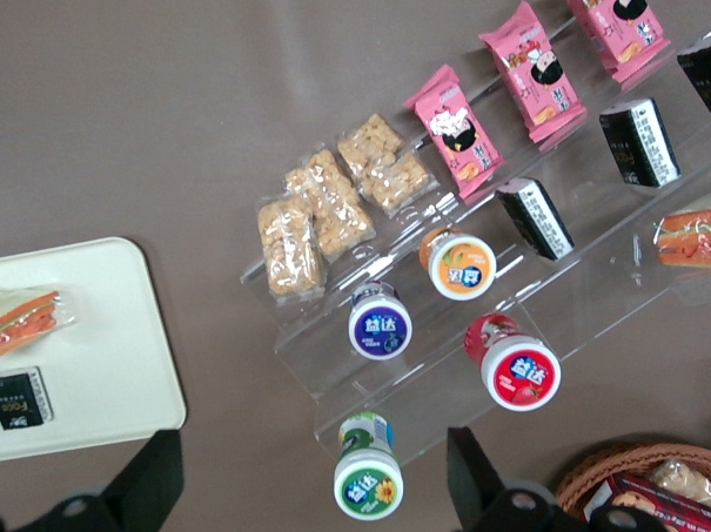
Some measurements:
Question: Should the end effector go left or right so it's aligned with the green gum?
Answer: Right.

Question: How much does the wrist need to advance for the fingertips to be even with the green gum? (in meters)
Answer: 0.181 meters.

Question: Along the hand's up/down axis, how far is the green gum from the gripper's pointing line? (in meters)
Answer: Down 0.126 meters.

